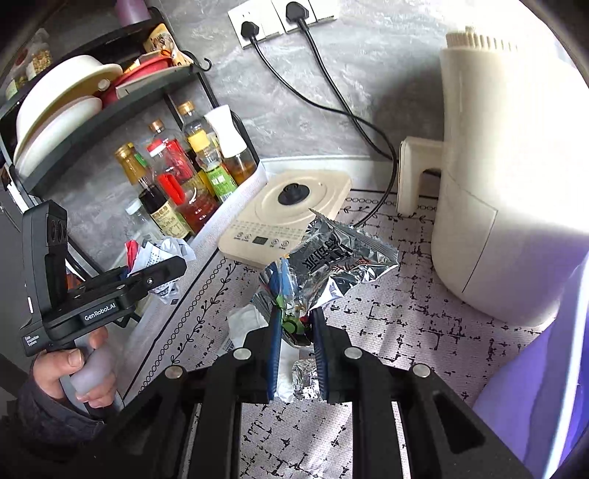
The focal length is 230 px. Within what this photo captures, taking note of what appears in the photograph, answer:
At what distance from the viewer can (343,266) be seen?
0.401ft

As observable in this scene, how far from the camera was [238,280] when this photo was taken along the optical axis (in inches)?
13.22

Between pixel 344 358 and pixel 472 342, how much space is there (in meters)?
0.205

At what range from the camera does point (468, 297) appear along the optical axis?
0.601 ft

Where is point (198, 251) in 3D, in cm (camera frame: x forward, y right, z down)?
(38.6, -17.5, -0.1)

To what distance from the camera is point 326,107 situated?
294 mm

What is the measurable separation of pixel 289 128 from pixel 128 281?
38.2 centimetres

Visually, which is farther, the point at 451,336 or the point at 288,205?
the point at 288,205

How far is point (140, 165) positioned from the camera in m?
0.339

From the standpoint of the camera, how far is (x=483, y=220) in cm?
12.7

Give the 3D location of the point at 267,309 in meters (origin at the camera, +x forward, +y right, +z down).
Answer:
(0.129, -0.016, 0.033)

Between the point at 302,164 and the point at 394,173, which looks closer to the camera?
the point at 394,173

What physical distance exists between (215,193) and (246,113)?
7.19 inches

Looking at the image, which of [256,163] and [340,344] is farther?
[256,163]

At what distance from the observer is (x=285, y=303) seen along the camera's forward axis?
11.7 cm

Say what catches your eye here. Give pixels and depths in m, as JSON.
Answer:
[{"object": "foil packet", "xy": [331, 265], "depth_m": 0.123}]

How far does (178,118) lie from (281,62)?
327mm

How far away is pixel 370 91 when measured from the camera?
266 millimetres
